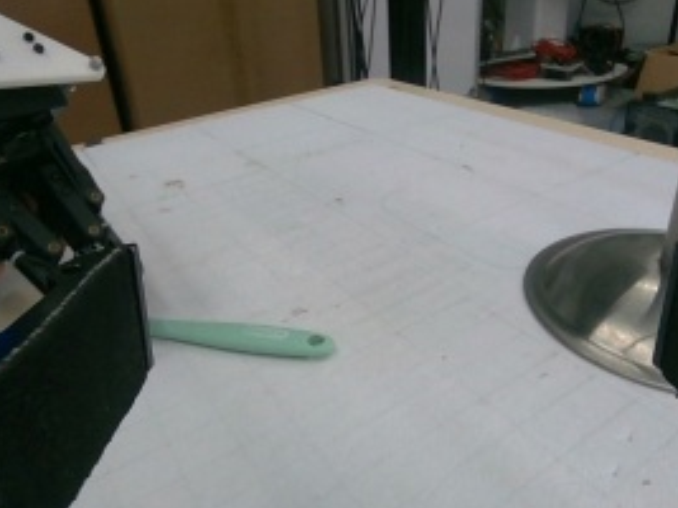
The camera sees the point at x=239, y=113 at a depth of sixty-nine centimetres.
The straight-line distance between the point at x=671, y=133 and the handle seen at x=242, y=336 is one hundred sixty-eight centimetres.
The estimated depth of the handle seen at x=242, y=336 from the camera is twenty-seven centimetres.
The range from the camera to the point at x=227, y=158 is fifty-three centimetres.
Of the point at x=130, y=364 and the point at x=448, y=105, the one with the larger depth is the point at x=448, y=105.
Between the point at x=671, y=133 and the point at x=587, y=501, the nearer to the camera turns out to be the point at x=587, y=501.
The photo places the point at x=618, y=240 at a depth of thirty-three centimetres.
